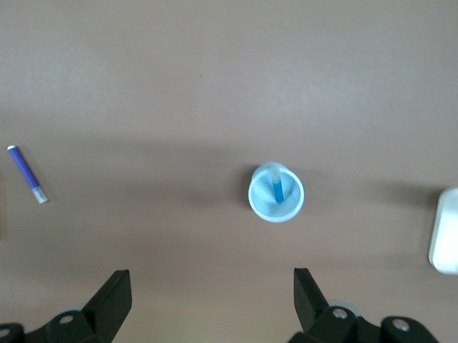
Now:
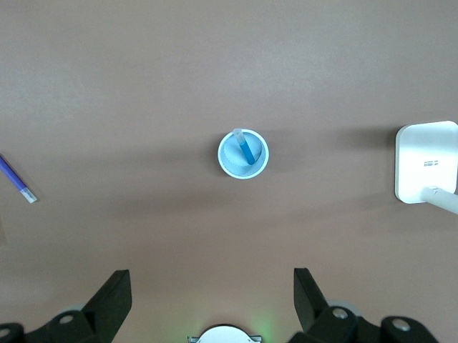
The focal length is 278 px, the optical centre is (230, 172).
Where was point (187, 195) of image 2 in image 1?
[205, 222]
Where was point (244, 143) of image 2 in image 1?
[278, 182]
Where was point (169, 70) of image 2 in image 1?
[208, 90]
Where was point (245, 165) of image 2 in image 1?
[273, 202]
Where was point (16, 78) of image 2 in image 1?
[50, 74]
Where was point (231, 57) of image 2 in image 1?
[276, 87]
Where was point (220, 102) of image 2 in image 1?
[256, 132]
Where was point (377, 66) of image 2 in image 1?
[431, 121]
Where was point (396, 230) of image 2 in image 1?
[423, 298]
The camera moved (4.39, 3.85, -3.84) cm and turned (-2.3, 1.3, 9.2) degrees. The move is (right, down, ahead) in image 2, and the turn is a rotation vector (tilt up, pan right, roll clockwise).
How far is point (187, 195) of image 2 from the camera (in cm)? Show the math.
Match in image 1: (205, 222)
Lens distortion: small
Corrected for the turn = (205, 222) rotated by (2.3, -1.3, -9.2) degrees = (206, 215)
Parallax in y = 215 − 195 = 20 px
Pixels from centre = 215 − 172 = 43 px
Depth = (focal length × move down − pixels from centre × move ahead) / parallax = (278 × 3.85 − 43 × (-3.84)) / 20 = (1070.3 − (-165.12)) / 20 = 1235.42 / 20 = 61.8 cm
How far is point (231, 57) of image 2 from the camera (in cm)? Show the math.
Match in image 1: (276, 87)
Lens distortion: small
Corrected for the turn = (276, 87) rotated by (2.3, -1.3, -9.2) degrees = (255, 69)
Parallax in x = 255 − 231 = 24 px
Pixels from centre = 255 − 230 = 25 px
Depth = (focal length × move right − pixels from centre × move ahead) / parallax = (278 × 4.39 − 25 × (-3.84)) / 24 = (1220.42 − (-96)) / 24 = 1316.42 / 24 = 54.9 cm
